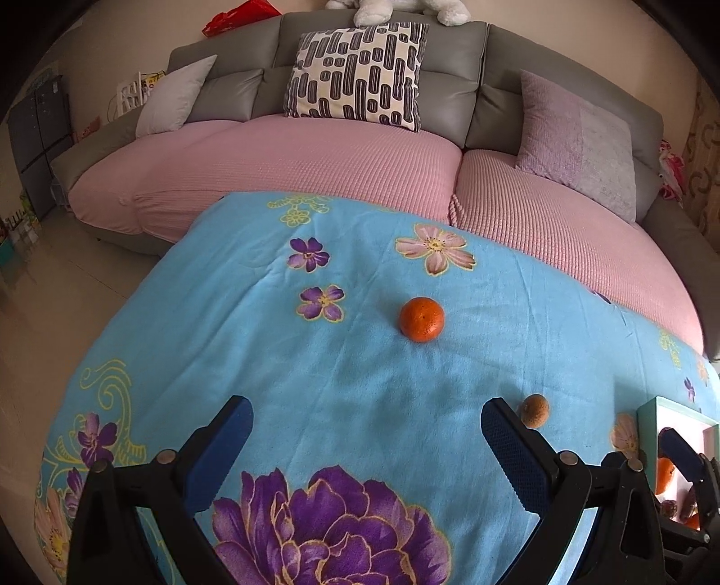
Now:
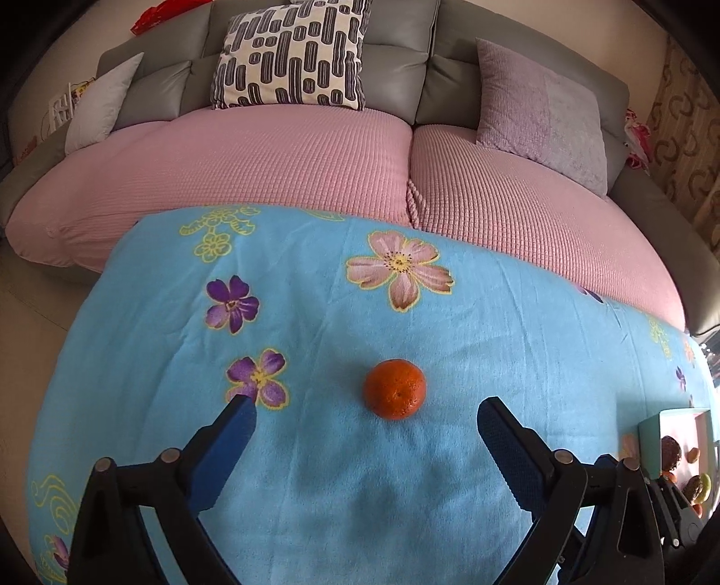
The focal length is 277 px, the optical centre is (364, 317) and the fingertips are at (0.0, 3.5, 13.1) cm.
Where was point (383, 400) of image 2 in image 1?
[412, 320]
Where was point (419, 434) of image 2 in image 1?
[436, 358]
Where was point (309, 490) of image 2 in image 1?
[347, 380]
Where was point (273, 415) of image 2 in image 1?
[330, 325]
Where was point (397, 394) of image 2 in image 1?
[422, 316]
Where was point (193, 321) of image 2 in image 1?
[277, 261]
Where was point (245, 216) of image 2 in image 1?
[321, 201]
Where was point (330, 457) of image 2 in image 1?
[367, 359]
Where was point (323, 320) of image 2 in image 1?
[375, 272]
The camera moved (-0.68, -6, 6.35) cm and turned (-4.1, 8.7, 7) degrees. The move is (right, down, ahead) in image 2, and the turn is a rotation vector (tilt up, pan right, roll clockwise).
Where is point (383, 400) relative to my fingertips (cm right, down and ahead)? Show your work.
Match in image 1: (412, 320)
Lens distortion: small
With the camera's turn undone = (412, 320) rotated by (4.1, -8.7, -7) degrees = (368, 297)
Parallax in y = 297 - 400 = -103 px
Pixels from centre = 297 - 317 = -20 px
Depth = (focal length · move down - pixels from centre · move ahead) / parallax = (277 · (-6) - (-20) · 6.35) / (-103) = (-1662 - (-127)) / (-103) = -1535 / (-103) = 14.9 cm
Right of the camera = (x - centre x) · depth / focal length = (383 - 364) · 14.9 / 277 = 1.0 cm
Down from the camera = (y - centre y) · depth / focal length = (400 - 317) · 14.9 / 277 = 4.5 cm
From the fingertips = (right, down, depth) - fingertips = (1.0, 4.5, 14.9) - (0.0, 3.5, 13.1) = (1.0, 1.0, 1.8) cm
Between the fingers? maybe
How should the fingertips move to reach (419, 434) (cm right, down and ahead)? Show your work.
Match in image 1: (436, 358)
Lens distortion: too large to triangulate
Estimated depth ≈ 15.3 cm
Right of the camera ≈ 3.3 cm
Down from the camera ≈ 7.0 cm
From the fingertips = (right, down, depth) - fingertips = (3.3, 7.0, 15.3) - (0.0, 3.5, 13.1) = (3.3, 3.5, 2.2) cm
Between the fingers? no
